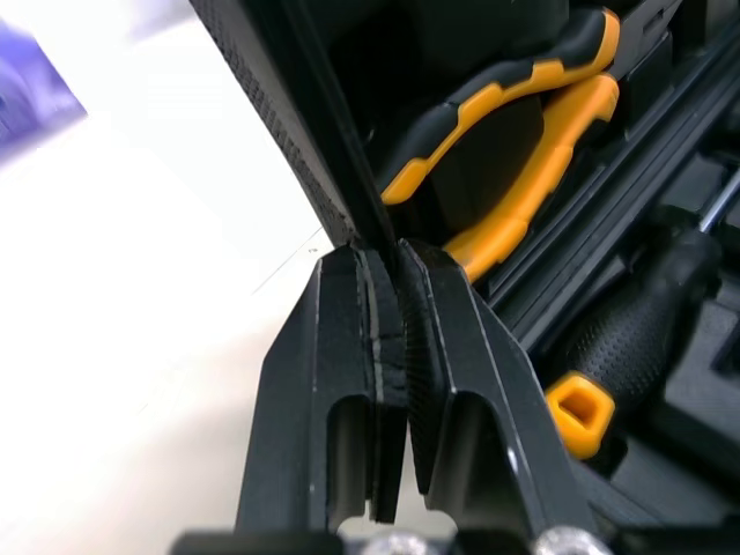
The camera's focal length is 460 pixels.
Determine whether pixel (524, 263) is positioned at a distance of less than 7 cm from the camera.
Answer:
nope
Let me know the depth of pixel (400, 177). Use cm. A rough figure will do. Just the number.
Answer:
9
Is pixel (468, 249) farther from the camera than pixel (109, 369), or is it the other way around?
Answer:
pixel (109, 369)
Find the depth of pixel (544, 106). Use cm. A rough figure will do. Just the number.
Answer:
11
